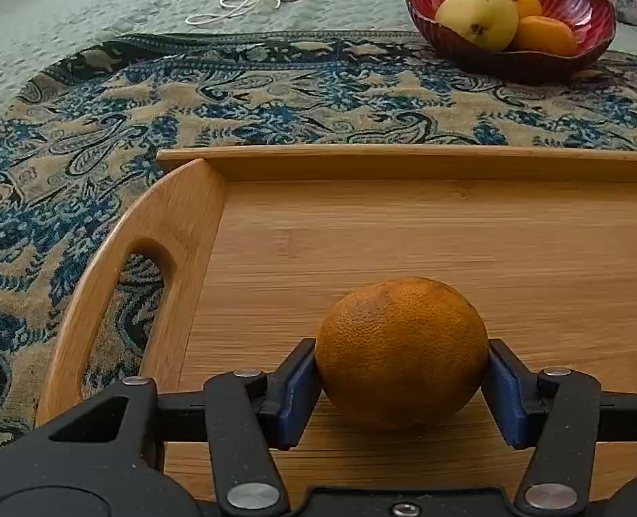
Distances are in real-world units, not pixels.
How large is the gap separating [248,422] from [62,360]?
0.311 ft

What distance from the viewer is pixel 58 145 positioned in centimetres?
33.9

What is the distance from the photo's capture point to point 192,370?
18.3 centimetres

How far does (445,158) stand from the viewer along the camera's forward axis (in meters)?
0.260

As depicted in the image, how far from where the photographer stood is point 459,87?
15.08 inches

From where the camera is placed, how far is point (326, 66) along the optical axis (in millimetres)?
412

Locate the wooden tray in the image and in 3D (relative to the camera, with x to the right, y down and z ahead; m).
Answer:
(463, 232), at (0.069, -0.012, 0.235)

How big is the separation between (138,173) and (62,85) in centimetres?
23.1

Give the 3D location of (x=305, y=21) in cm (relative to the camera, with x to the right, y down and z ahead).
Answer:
(-2.3, -28.1, 56.1)

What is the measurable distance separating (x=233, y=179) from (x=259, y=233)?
47 mm

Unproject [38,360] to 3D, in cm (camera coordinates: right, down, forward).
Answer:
(-12.1, 4.4, 19.1)

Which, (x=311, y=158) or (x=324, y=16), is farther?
(x=324, y=16)

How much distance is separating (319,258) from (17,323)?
0.151 m

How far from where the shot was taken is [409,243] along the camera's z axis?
0.758ft

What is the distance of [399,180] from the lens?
0.268 meters

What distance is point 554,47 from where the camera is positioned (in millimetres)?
405

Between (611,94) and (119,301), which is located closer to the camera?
(119,301)
